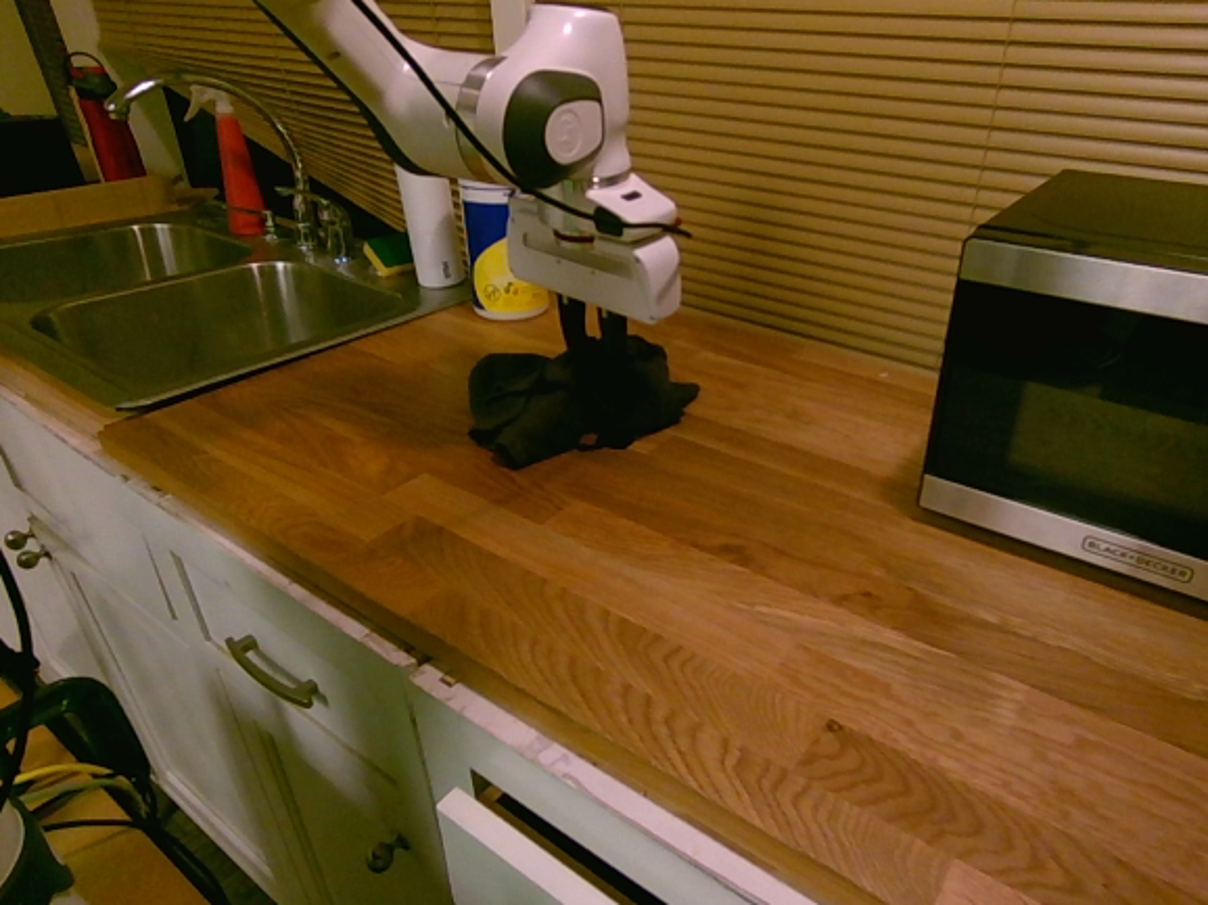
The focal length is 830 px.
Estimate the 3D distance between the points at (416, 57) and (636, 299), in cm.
25.5
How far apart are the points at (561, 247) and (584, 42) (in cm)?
18.9
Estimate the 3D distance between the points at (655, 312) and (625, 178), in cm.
11.7
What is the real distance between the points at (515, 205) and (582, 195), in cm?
13.6
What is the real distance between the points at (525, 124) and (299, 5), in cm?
15.7
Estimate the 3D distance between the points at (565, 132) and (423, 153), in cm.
11.9
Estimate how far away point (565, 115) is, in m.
0.611
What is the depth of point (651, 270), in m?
0.708
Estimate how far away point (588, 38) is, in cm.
63.7
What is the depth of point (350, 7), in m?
0.566
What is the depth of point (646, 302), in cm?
73.3
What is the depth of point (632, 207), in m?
0.702
